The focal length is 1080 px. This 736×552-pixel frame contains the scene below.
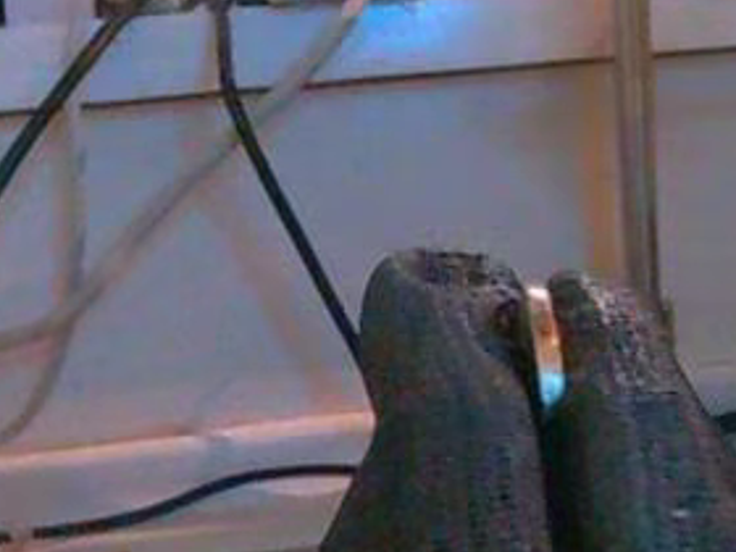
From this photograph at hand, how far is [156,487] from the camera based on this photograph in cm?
50.9

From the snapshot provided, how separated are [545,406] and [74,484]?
0.459 m

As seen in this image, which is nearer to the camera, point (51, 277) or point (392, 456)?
point (392, 456)

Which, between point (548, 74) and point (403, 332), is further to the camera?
point (548, 74)

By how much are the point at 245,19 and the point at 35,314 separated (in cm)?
16.5

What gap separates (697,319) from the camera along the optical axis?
53.0 centimetres

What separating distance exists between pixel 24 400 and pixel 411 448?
0.462 m

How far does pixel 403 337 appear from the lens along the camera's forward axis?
3.45 inches

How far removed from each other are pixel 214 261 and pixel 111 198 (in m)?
0.054

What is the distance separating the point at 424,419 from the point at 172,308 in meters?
0.434

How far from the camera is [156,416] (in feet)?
1.683

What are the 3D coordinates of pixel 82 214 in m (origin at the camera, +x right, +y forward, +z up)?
(-0.128, 0.479, 0.027)

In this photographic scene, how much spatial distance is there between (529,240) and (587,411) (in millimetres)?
437

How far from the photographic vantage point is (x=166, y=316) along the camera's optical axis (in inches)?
19.64

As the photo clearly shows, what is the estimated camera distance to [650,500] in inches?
2.61

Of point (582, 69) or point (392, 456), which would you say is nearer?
point (392, 456)

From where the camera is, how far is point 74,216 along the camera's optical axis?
1.566ft

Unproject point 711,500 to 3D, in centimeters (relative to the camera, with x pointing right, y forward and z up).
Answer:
(2.2, 6.6, -1.5)

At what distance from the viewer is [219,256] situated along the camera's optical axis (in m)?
0.494

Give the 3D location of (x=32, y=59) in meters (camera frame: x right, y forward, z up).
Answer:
(-0.144, 0.459, 0.093)

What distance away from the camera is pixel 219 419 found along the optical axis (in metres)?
0.517
